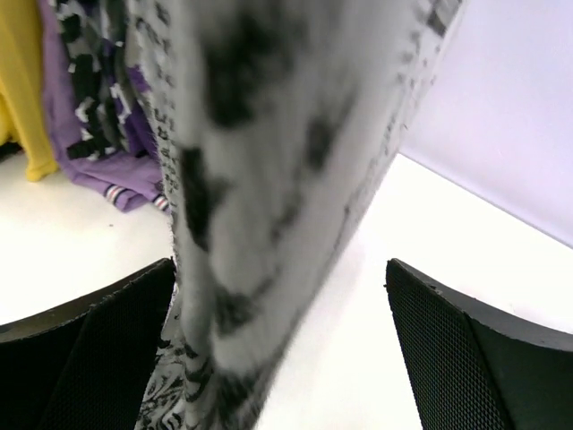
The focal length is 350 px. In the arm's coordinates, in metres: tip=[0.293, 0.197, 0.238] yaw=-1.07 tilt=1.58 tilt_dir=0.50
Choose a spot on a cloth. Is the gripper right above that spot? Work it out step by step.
Cloth: at (21, 26)
Where the gripper would land: (225, 396)
Offset right in the picture: about -0.211 m
Offset up in the picture: about 0.224 m
Picture right, in the arm's axes = (cos(yaw), sin(yaw)) = (cos(-1.07), sin(-1.07)) = (0.480, -0.877)
Picture up, in the arm's axes = (-sin(yaw), cos(yaw)) = (0.877, 0.480)
Move = offset right * picture right + offset up * picture up = -0.211 * (0.480, -0.877) + 0.224 * (0.877, 0.480) = (0.095, 0.293) m
Goal = tip + move = (0.293, 0.197) + (0.095, 0.293) = (0.388, 0.490) m
Distance to move = sqrt(0.095^2 + 0.293^2) = 0.308 m
Lined up (within 0.02 m)? 0.308 >= 0.02, so no
